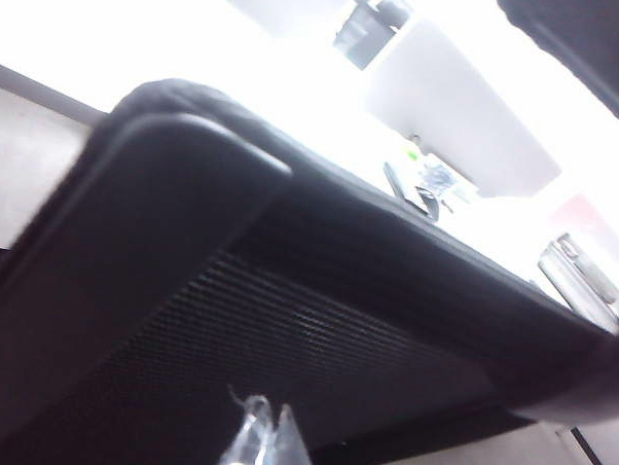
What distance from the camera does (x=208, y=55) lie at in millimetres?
835

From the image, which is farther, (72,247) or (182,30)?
(182,30)

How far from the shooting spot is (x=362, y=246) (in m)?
0.132

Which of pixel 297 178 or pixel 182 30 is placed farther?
pixel 182 30

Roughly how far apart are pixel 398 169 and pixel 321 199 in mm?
1081

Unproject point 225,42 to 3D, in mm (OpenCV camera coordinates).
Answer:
(-171, -388, 964)

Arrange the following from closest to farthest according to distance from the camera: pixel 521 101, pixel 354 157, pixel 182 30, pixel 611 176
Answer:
1. pixel 182 30
2. pixel 354 157
3. pixel 521 101
4. pixel 611 176

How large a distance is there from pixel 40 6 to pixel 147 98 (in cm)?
55.7

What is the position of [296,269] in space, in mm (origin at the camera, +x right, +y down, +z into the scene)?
(-4, 11, 134)

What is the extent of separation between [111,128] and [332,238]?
60 mm

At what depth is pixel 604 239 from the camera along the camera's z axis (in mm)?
2126

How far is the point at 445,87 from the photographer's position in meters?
1.499

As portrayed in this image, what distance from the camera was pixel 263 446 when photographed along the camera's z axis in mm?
86

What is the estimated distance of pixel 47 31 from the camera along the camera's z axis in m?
0.512

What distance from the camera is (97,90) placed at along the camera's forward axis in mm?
503

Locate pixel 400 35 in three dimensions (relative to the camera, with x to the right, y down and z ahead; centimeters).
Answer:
(26.0, -56.2, 133.9)

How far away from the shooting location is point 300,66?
1328 millimetres

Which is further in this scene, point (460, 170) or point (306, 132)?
point (460, 170)

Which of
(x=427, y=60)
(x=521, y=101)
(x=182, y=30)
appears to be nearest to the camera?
(x=182, y=30)

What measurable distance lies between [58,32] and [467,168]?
5.176ft

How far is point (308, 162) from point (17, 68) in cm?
43.8

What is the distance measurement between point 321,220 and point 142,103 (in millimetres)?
51

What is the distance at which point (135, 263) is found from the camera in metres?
0.124
